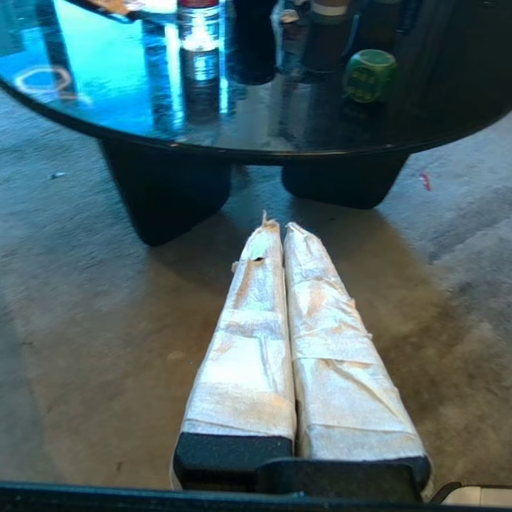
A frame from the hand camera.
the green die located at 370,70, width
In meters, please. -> 0.058 meters
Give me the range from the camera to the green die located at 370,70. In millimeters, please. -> 556 millimeters
